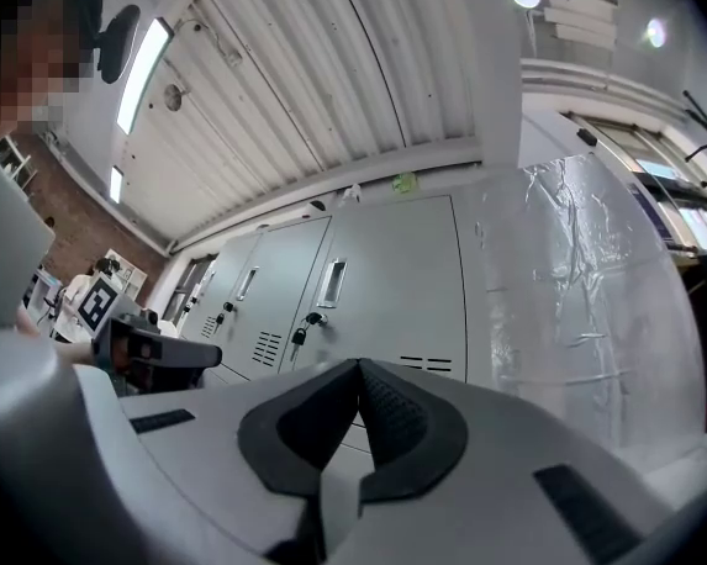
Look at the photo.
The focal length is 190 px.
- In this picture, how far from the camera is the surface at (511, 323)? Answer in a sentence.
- The camera sees the surface at (511, 323) at a depth of 19.1 cm.
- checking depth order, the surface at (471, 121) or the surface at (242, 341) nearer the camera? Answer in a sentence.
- Out of the surface at (471, 121) and the surface at (242, 341), closest to the camera is the surface at (242, 341).
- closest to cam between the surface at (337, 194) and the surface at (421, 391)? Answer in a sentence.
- Between the surface at (337, 194) and the surface at (421, 391), the one that comes first in depth is the surface at (421, 391).
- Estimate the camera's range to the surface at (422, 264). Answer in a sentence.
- Relative to the camera, the surface at (422, 264) sits at a depth of 28.9 cm.
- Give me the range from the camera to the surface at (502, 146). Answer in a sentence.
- Seen from the camera, the surface at (502, 146) lies at a depth of 73.4 cm.
